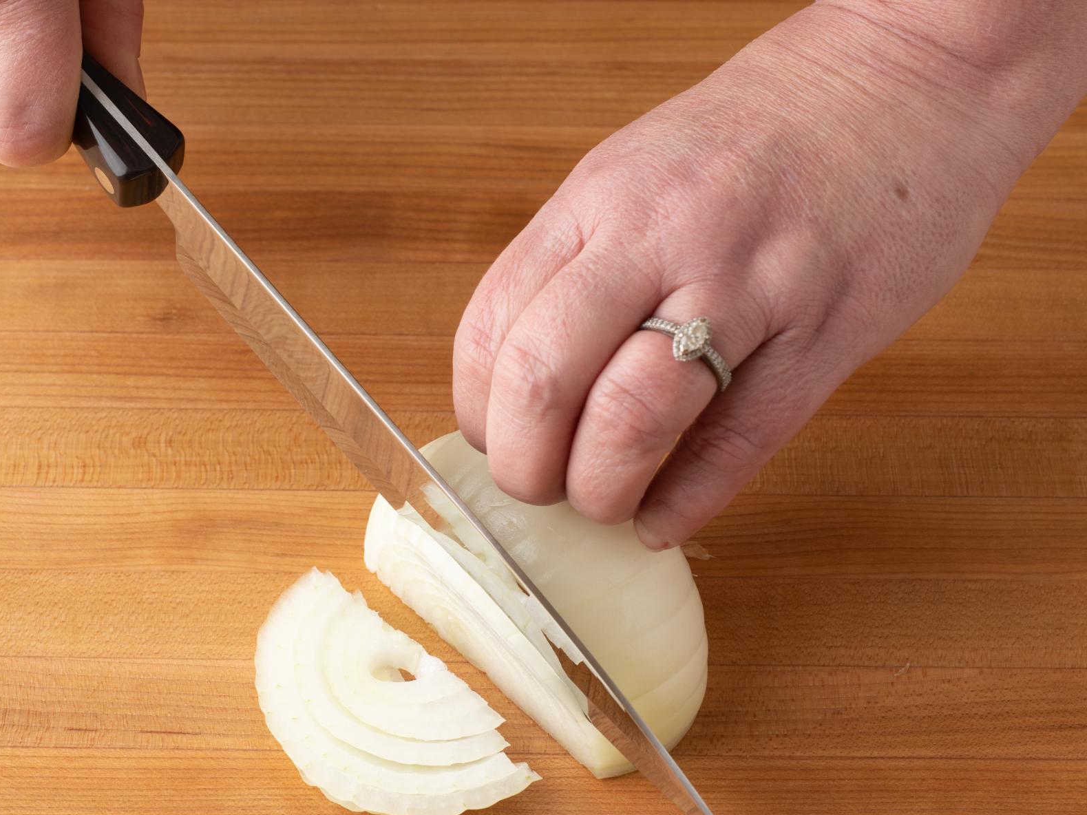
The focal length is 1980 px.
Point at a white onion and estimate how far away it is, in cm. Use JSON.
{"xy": [580, 588], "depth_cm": 40.1}
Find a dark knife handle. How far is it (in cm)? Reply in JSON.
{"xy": [118, 144], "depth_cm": 41.4}
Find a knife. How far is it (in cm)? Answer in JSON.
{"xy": [321, 378], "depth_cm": 41.9}
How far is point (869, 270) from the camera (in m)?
0.386
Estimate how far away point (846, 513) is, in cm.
45.0
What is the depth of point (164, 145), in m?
0.411
